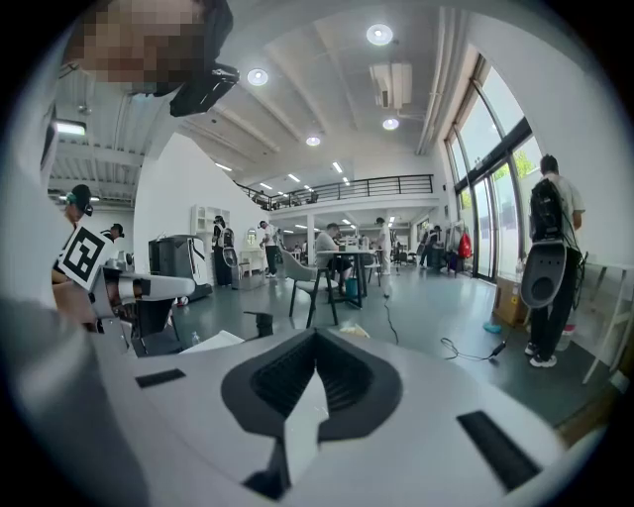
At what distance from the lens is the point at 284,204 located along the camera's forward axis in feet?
22.138

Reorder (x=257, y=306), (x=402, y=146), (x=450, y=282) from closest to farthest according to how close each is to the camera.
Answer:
(x=257, y=306), (x=450, y=282), (x=402, y=146)

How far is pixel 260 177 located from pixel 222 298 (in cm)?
695.6

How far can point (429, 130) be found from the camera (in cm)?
335.2

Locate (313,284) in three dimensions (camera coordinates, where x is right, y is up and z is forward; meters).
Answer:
(-0.065, -0.321, 1.517)

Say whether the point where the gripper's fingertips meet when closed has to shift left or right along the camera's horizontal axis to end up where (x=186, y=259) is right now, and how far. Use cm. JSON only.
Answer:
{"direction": "left", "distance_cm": 196.4}

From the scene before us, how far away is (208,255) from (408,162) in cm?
735.4

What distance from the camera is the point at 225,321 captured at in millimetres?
1491

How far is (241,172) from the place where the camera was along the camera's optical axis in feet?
23.878

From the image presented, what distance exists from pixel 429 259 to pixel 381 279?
2827mm

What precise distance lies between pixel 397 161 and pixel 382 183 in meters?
1.158

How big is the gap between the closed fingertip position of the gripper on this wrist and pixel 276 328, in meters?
1.576

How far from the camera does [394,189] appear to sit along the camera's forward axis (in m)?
5.126

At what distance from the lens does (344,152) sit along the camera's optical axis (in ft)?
19.055

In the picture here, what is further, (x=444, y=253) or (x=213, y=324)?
(x=444, y=253)

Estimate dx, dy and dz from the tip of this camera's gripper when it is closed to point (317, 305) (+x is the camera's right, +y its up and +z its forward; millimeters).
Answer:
(-27, -669, 1908)

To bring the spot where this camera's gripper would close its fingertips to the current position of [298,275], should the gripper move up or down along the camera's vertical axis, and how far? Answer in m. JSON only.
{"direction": "down", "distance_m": 0.151}

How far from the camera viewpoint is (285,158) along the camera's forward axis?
6513 mm

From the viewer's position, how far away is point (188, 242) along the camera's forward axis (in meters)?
1.836

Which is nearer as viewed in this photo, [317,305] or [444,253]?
[317,305]

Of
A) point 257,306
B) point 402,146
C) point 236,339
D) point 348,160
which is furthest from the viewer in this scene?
point 348,160

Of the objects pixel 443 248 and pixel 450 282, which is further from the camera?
pixel 443 248

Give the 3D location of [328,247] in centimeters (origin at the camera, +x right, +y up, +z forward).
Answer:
(13.1, 9.7, 231.1)

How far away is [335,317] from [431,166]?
666.0cm

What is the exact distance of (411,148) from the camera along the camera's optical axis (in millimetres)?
4811

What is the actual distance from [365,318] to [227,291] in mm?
2480

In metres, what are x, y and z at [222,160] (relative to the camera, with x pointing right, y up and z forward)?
(-4.760, 4.519, 5.912)
